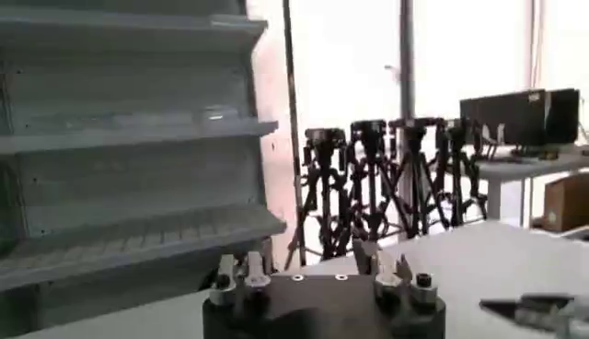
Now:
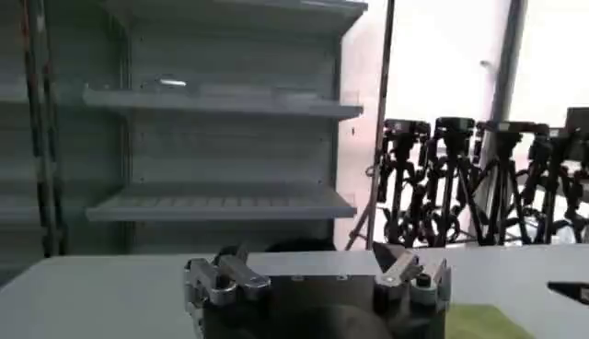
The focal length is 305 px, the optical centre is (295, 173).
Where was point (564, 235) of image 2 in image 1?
[473, 212]
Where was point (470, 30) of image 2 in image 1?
[370, 38]
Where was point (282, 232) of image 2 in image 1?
[217, 259]
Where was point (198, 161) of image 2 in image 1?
[111, 200]
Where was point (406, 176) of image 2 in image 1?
[331, 182]
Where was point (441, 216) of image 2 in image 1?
[369, 213]
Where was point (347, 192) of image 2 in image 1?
[276, 208]
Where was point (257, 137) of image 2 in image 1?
[175, 165]
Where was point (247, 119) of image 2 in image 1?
[161, 147]
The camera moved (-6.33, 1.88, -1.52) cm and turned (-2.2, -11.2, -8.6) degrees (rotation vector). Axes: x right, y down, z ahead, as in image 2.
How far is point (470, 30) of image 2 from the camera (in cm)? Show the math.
Same point in image 1: (370, 38)
Lens distortion: small
Corrected for the turn = (370, 38) rotated by (2.2, 11.2, 8.6) degrees = (462, 31)
Parallax in x = 462 - 470 = -8 px, too small to triangulate
Depth by eye ≈ 170.3 cm
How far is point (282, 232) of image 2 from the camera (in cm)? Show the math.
Same point in image 1: (217, 259)
Lens distortion: small
Corrected for the turn = (217, 259) rotated by (2.2, 11.2, 8.6) degrees = (268, 236)
Parallax in x = 268 - 282 = -14 px
Pixels from centre = 268 - 295 = -27 px
Depth = (focal length · move right - pixels from centre · move ahead) / parallax = (305 · (-6.33) - (-27) · (-1.52)) / (-14) = (-1930.65 - 41.04) / (-14) = -1971.69 / (-14) = 140.8 cm
